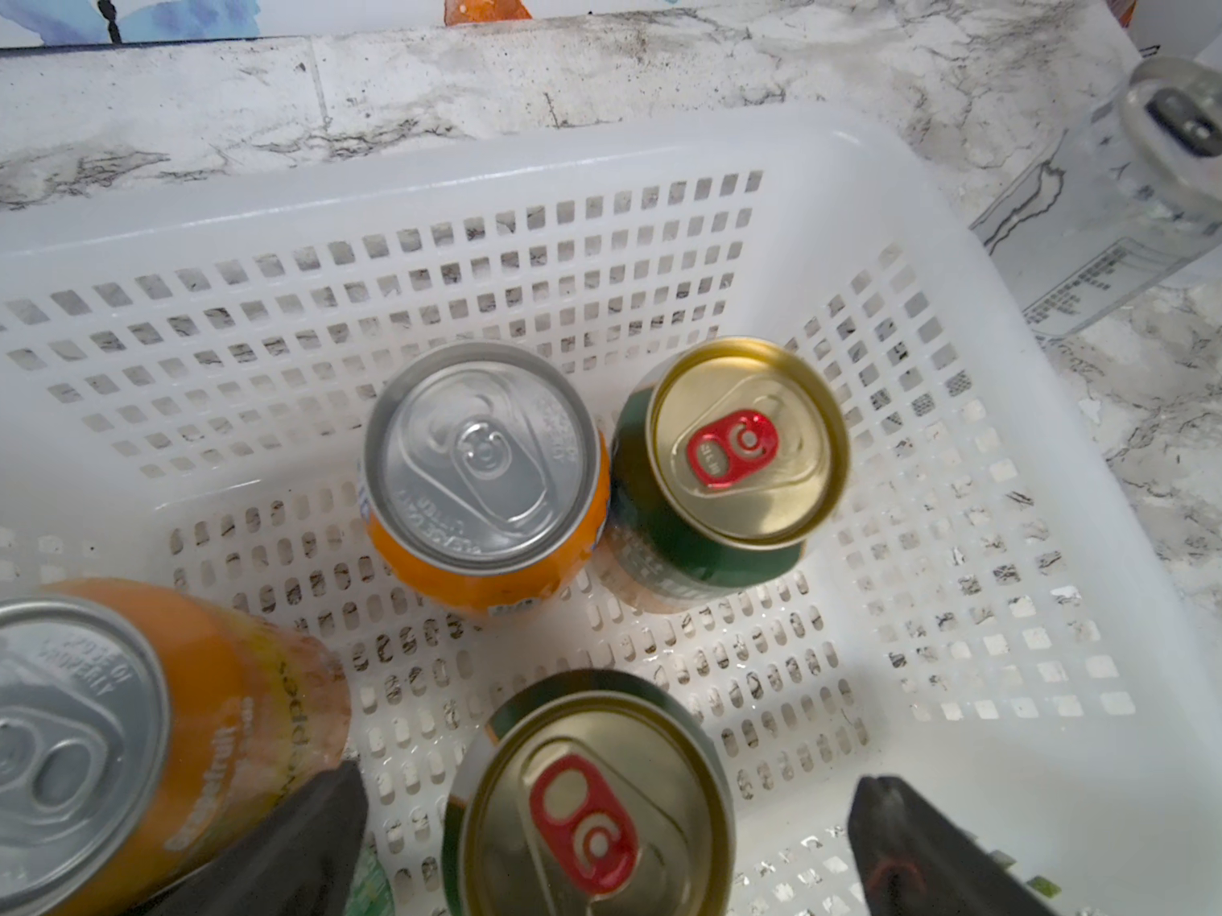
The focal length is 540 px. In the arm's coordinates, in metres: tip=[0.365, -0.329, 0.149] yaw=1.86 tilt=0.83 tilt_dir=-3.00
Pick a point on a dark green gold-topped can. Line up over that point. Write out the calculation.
Dark green gold-topped can: pixel (592, 827)
Spot straight below the gripper: (593, 786)
Gap right in the image ≈ -0.001 m
Gap up in the image ≈ -0.006 m
Image right, in the arm's axes = (cos(yaw), sin(yaw)) = (cos(1.86), sin(1.86)) = (-0.285, 0.958)
Image up, in the arm's axes = (-sin(yaw), cos(yaw)) = (-0.958, -0.285)
Move = gap right × image right + gap up × image up = -0.001 × (-0.285, 0.958) + (-0.006) × (-0.958, -0.285) = (0.006, 0.001) m
Goal = tip + move = (0.365, -0.329) + (0.006, 0.001) = (0.371, -0.328) m
Distance to move = √(0.006² + 0.001²) = 0.006 m
Lined up already (within 0.02 m)? 0.006 < 0.02, so yes
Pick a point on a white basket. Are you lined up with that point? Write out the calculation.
White basket: pixel (76, 244)
Spot straight below the gripper: (593, 786)
Gap right in the image ≈ -0.137 m
Gap up in the image ≈ 0.123 m
Image right, in the arm's axes = (cos(yaw), sin(yaw)) = (cos(1.86), sin(1.86)) = (-0.285, 0.958)
Image up, in the arm's axes = (-sin(yaw), cos(yaw)) = (-0.958, -0.285)
Move = gap right × image right + gap up × image up = -0.137 × (-0.285, 0.958) + 0.123 × (-0.958, -0.285) = (-0.079, -0.166) m
Goal = tip + move = (0.365, -0.329) + (-0.079, -0.166) = (0.286, -0.495) m
Distance to move = √((-0.079)² + (-0.166)²) = 0.184 m
Lined up (within 0.02 m)? 0.184 ≥ 0.02, so no
